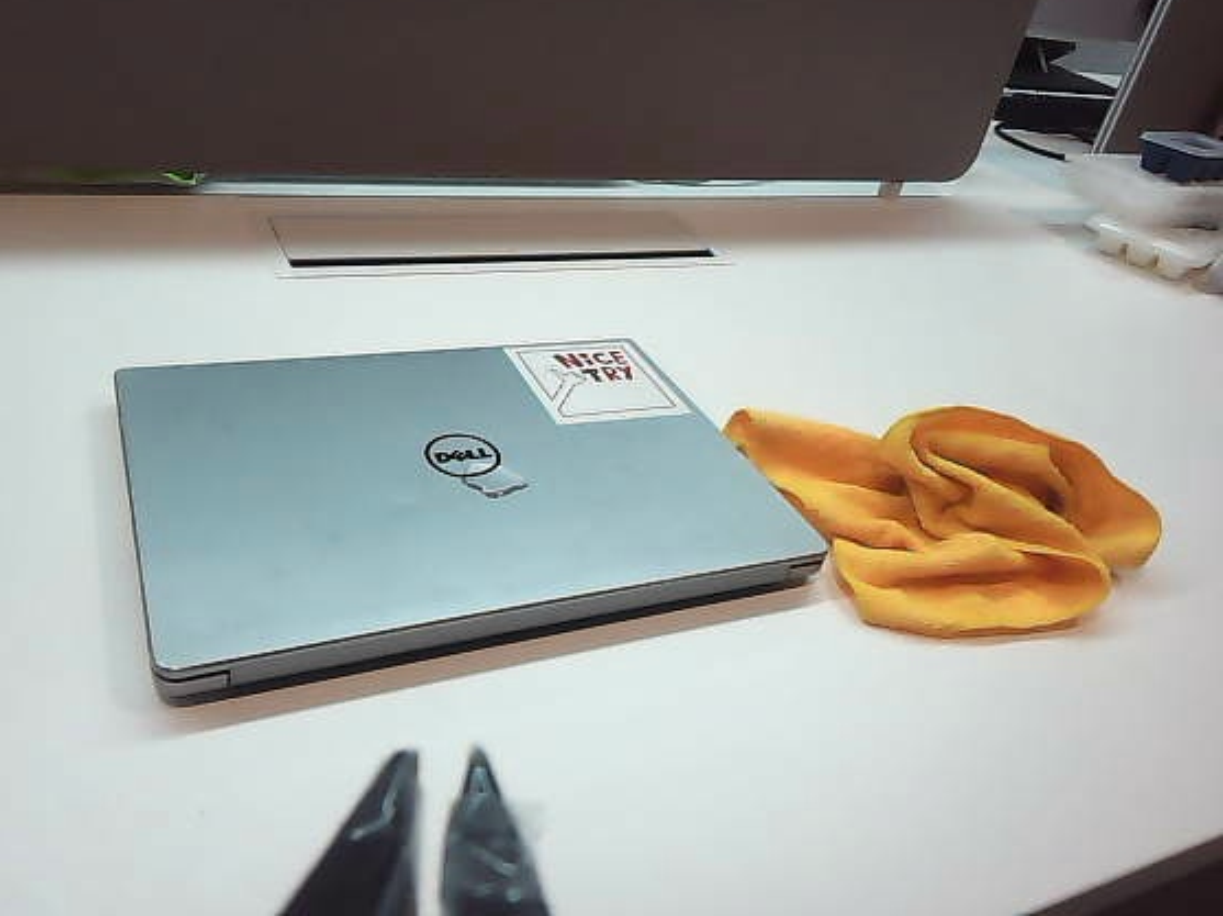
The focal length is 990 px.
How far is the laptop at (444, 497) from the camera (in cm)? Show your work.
True span ≈ 31.8 cm
Endpoints: (137, 538), (744, 459)
Apparent span = √((744 − 137)² + (538 − 459)²) = 612 px
Distance from the camera = focal length × true span ÷ apparent span = 990 × 31.8 ÷ 612 = 51.4 cm
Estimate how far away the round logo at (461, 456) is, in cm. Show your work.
True span ≈ 4.0 cm
Endpoints: (424, 456), (499, 456)
Apparent span = 499 − 424 = 75 px
Distance from the camera = focal length × true span ÷ apparent span = 990 × 4.0 ÷ 75 = 52.8 cm
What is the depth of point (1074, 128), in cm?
157.1
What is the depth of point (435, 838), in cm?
35.8
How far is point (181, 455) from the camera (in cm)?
48.6
